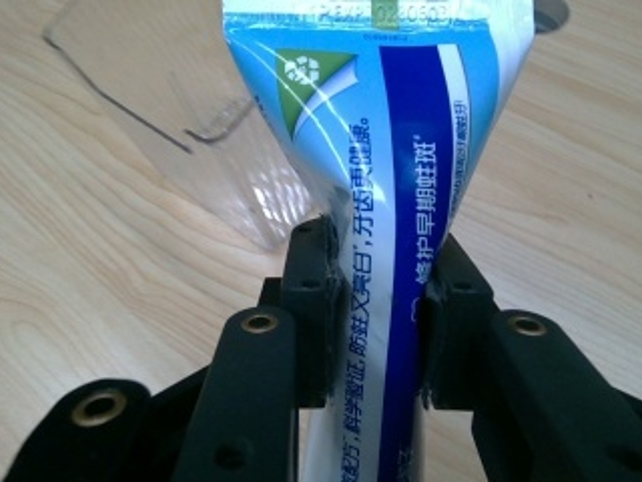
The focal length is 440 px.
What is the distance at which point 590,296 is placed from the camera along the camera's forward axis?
21.9 centimetres

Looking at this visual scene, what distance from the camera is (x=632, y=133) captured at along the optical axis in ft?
0.843

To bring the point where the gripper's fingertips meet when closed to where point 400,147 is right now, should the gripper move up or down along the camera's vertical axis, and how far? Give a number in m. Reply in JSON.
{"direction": "up", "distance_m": 0.022}

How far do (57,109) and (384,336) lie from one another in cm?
33.1

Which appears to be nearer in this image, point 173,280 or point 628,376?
point 628,376

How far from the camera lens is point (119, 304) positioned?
0.246 metres

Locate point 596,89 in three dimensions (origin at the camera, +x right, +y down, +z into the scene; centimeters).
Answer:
(17.8, -9.8, 27.4)

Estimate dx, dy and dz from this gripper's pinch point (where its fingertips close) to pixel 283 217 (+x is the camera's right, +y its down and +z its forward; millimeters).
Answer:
(-31, -19, 119)

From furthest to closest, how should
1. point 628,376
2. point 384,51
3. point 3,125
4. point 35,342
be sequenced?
1. point 3,125
2. point 35,342
3. point 628,376
4. point 384,51

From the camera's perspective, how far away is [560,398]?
55mm

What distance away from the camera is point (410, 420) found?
8.4 cm

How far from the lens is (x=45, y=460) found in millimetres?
51

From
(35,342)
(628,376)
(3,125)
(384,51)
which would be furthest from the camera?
(3,125)

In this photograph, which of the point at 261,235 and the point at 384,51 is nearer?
the point at 384,51

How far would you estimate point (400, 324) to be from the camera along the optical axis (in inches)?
3.15

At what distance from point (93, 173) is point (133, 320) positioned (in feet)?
0.361

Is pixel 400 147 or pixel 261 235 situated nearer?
pixel 400 147

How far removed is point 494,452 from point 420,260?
33 millimetres

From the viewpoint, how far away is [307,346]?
0.079 meters

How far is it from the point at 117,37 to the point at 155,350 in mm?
159

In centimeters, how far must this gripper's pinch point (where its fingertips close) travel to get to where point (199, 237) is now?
16.9

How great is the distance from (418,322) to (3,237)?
0.290 m

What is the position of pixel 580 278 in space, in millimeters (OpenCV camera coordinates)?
(136, 19, 223)

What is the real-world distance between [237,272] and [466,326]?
18.6 centimetres

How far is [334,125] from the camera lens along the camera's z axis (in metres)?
0.075

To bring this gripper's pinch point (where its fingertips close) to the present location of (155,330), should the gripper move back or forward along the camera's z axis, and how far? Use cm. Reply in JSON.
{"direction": "forward", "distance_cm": 12.5}

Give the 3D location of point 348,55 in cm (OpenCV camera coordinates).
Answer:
(0.5, -3.2, 7.4)
